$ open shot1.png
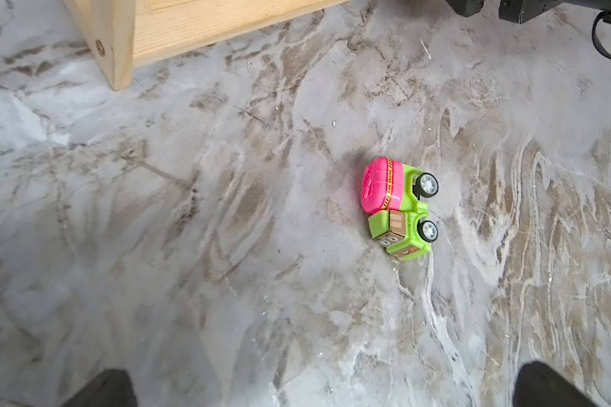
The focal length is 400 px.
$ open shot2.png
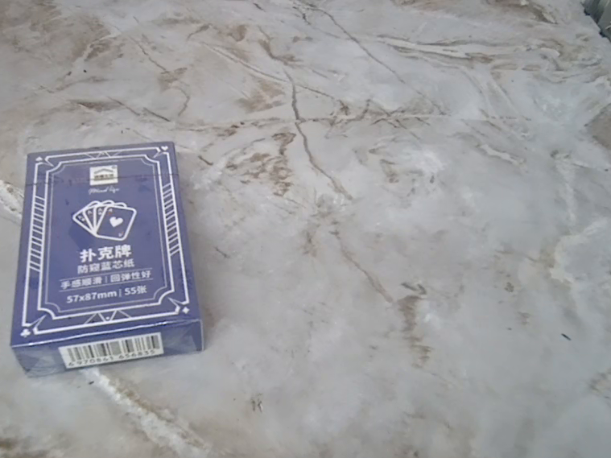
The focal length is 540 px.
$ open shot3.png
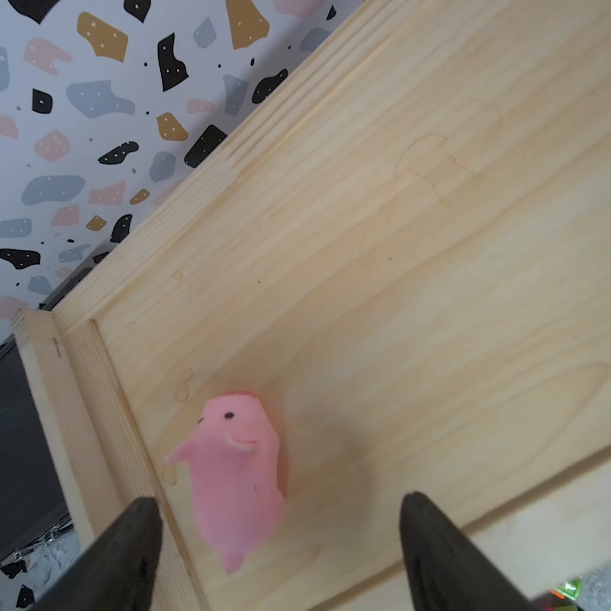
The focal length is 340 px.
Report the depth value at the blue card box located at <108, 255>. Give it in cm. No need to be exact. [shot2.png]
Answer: Somewhere near 19 centimetres.
